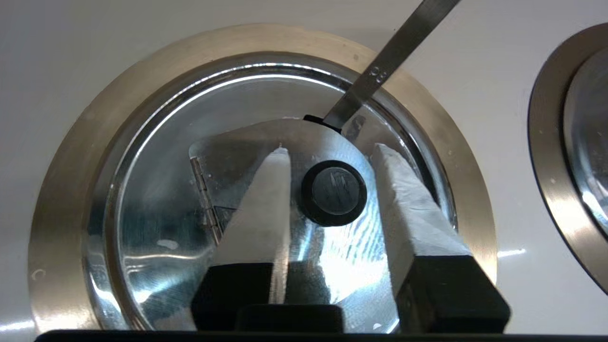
- Before the grasp: does the black knob at pixel (334, 192) fit within a 2 centimetres grip aperture?
- no
- distance from camera to the black knob at pixel (334, 192)? Roughly is fine.
- ~20 centimetres
